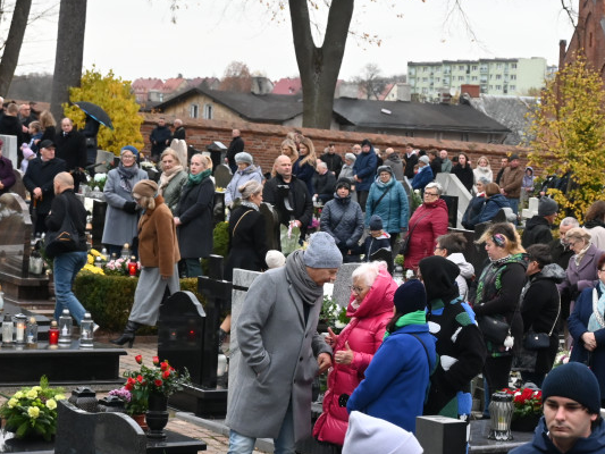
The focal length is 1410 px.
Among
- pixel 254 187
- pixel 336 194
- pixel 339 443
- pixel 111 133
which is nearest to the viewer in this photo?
pixel 339 443

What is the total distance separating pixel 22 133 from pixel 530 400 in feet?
50.7

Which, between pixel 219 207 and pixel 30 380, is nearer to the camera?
pixel 30 380

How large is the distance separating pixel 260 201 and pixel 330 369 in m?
7.17

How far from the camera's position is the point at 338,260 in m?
8.83

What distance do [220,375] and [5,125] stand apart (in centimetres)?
1268

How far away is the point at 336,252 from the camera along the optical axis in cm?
863

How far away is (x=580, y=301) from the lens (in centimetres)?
1169

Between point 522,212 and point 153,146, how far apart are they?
7.47m

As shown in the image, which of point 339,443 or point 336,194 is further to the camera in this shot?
point 336,194

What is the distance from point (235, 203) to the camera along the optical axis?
18.1 m

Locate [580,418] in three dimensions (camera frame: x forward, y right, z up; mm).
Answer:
(5252, 1046, -720)

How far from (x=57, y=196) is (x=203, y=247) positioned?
2075mm

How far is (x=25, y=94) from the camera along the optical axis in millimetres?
64842

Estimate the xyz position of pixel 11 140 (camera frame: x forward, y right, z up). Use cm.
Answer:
(2362, -479, 143)

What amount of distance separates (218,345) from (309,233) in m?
6.78

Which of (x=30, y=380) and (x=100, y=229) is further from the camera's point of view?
(x=100, y=229)

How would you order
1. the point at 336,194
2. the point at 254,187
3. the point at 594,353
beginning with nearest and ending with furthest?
1. the point at 594,353
2. the point at 254,187
3. the point at 336,194

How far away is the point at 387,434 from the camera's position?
4371 mm

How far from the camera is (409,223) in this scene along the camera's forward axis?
62.1ft

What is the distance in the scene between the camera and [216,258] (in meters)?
13.8

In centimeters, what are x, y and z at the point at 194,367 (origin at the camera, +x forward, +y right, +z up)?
(1270, -97, -126)

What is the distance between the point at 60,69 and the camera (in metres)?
28.8
